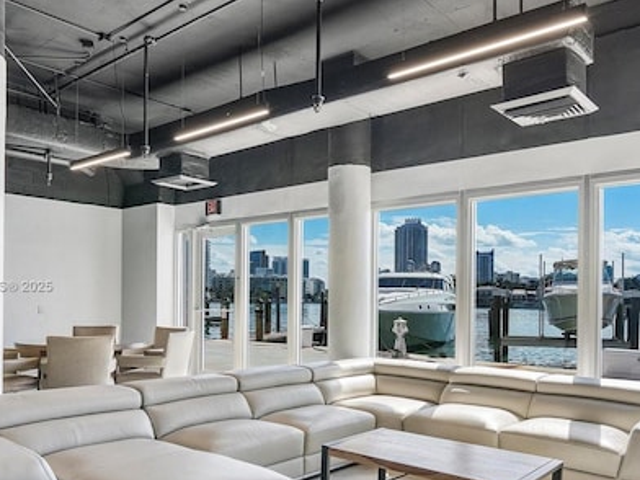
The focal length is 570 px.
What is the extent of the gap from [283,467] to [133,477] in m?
1.42

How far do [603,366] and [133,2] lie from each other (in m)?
5.22

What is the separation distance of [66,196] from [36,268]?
1224mm

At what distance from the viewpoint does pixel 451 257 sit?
246 inches

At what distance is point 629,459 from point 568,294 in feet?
6.58

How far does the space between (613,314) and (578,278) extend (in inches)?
17.3

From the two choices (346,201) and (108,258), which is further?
(108,258)

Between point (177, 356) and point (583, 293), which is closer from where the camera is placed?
point (583, 293)

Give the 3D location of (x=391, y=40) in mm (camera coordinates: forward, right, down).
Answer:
(5581, 690, -1879)

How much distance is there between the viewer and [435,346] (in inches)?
254

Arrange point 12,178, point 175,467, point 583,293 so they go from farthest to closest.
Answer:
point 12,178 → point 583,293 → point 175,467

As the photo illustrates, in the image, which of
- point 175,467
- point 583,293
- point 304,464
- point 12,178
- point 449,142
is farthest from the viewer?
point 12,178

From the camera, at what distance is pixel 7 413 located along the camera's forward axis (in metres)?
3.44

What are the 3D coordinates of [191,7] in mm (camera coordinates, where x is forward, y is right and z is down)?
(5227, -1078, -1978)

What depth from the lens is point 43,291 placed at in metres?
8.85

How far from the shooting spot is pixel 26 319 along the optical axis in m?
8.62

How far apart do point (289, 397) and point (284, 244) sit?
3556 mm

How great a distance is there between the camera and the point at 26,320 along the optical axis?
8614 millimetres

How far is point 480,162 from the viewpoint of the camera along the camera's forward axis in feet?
19.1

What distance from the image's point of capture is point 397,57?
4883mm

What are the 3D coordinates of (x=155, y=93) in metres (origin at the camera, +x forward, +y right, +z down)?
(7.32, -1.96, -1.74)

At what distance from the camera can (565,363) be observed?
17.2 ft

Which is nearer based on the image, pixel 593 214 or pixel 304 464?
pixel 304 464
